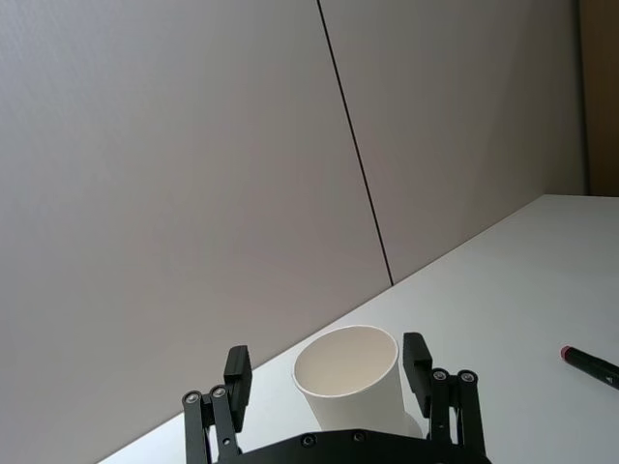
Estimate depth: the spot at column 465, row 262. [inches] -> The depth is 24.6 in.
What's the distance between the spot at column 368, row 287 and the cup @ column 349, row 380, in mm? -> 263 mm
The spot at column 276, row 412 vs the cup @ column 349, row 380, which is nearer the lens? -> That would be the cup @ column 349, row 380.
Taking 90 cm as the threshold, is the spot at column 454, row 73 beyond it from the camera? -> No.
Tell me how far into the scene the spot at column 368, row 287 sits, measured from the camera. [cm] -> That's 60.4 cm.
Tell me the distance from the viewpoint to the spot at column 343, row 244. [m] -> 0.571 m.
